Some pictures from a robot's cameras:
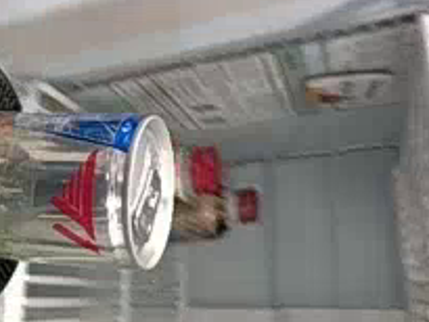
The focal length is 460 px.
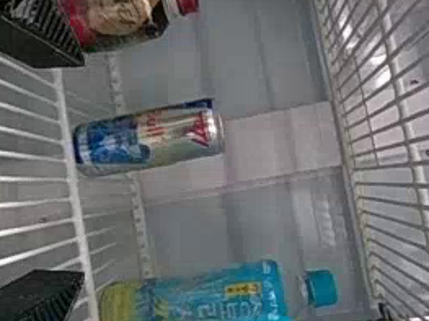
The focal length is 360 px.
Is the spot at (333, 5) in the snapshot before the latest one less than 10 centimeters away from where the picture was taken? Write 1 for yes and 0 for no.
0
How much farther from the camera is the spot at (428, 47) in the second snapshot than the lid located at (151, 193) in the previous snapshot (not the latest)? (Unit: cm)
29.7 centimeters
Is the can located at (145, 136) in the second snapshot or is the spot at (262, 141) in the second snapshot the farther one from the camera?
The spot at (262, 141) in the second snapshot
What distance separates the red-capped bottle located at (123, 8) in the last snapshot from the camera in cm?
About 32.7 centimeters
